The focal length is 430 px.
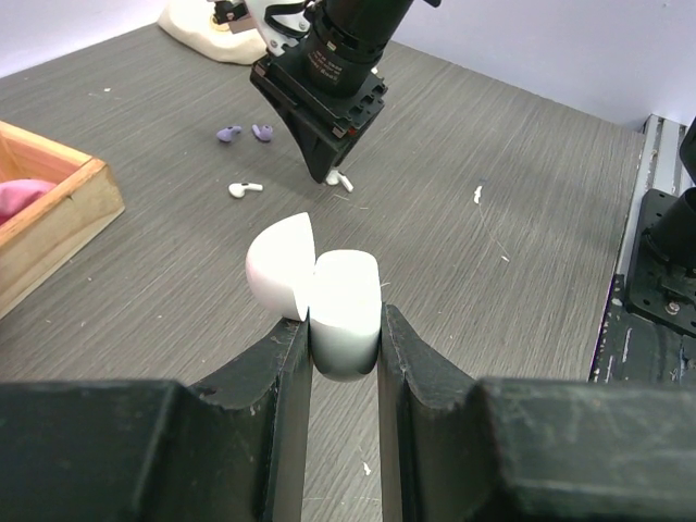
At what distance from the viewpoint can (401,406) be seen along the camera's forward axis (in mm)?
74

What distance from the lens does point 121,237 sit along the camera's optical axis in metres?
0.368

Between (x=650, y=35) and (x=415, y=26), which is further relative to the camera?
(x=415, y=26)

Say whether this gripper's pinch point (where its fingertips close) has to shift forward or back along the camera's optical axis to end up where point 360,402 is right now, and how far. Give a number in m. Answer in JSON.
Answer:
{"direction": "forward", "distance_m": 0.148}

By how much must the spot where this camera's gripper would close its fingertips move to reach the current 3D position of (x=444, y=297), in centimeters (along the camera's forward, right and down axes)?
(21.6, 8.4, 1.3)

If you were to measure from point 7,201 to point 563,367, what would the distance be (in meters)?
0.443

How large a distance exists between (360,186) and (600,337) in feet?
0.860

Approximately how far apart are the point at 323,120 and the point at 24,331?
277 mm

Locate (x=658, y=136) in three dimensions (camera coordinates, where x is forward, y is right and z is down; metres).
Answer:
(0.585, 0.431, -0.175)

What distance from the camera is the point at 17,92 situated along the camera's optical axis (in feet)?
1.599

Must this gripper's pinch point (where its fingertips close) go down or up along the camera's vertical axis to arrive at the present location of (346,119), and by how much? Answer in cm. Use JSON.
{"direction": "up", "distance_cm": 13.4}

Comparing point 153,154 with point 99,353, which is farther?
point 153,154

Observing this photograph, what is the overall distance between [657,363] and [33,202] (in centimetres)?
51.6

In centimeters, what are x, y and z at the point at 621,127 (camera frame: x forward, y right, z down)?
(59.1, 38.3, -18.9)

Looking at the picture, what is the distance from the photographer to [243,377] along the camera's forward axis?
0.082 metres

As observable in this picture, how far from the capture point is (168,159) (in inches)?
17.40

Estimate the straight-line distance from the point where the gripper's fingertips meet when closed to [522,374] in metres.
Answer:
0.233

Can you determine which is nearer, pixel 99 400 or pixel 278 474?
pixel 99 400

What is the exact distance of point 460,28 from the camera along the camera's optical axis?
67.0cm

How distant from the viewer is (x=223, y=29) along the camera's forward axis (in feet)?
1.876

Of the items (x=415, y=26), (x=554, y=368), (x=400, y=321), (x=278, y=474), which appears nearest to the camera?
(x=278, y=474)

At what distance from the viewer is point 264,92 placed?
0.364 meters

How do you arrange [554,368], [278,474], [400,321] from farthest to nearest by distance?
[554,368], [400,321], [278,474]

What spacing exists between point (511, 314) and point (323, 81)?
9.71 inches

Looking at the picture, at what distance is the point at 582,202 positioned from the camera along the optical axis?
0.470 meters

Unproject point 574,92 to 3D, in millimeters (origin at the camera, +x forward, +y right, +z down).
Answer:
(652, 350, -262)

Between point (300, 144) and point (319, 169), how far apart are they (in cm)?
2.9
